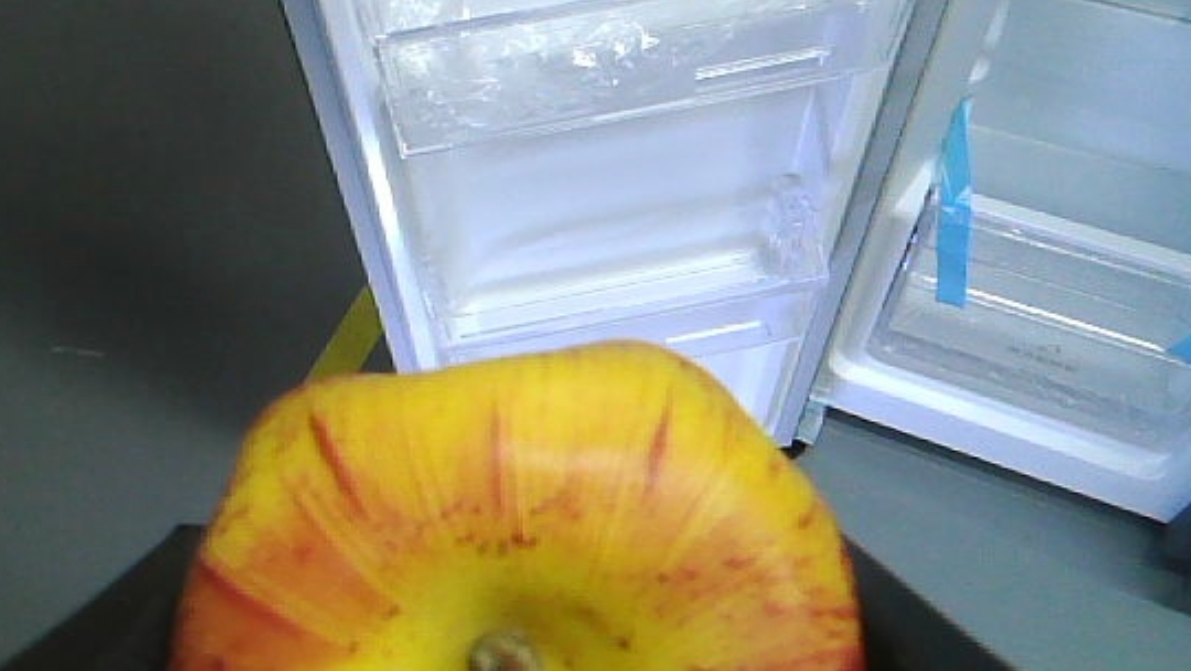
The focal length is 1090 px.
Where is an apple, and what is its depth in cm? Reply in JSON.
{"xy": [521, 630], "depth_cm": 9.6}
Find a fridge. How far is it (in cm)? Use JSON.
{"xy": [850, 122], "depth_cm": 70.5}
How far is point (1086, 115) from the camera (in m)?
1.21
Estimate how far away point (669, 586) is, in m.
0.09
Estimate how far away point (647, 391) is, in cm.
10.0
